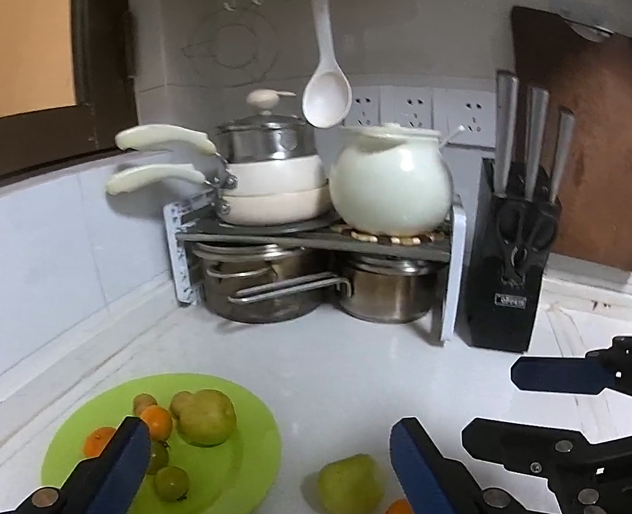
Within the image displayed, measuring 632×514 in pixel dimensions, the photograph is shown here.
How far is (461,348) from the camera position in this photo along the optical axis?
0.445 metres

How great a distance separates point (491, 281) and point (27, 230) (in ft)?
1.756

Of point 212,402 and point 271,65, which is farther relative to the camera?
point 271,65

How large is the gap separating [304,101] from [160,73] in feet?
0.768

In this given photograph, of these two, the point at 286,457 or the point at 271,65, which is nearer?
the point at 286,457

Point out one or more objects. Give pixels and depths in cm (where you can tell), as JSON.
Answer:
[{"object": "wooden board", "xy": [593, 151]}, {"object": "white ladle", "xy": [325, 89], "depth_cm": 48.8}, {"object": "lime green plate", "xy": [213, 513], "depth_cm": 21.5}, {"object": "green apple", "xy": [206, 416], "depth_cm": 27.7}, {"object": "pot rack", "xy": [311, 240], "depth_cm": 45.2}, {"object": "cream teapot", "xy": [390, 189], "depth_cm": 40.4}]

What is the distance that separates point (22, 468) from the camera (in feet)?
0.773

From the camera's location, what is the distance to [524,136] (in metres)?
0.487

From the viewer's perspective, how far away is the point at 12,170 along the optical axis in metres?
0.342

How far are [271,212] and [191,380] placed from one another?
0.758 feet

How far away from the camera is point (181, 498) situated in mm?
231

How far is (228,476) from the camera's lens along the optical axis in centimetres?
25.5

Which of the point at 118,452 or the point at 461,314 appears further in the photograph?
the point at 461,314

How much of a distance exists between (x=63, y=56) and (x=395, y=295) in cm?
59.0

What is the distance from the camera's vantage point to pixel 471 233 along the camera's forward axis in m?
0.559

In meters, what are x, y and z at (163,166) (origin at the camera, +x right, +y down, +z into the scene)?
(-0.186, -0.119, 0.436)

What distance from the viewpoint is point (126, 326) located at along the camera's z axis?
457 mm

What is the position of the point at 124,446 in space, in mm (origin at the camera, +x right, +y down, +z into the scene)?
(-51, 49, 81)
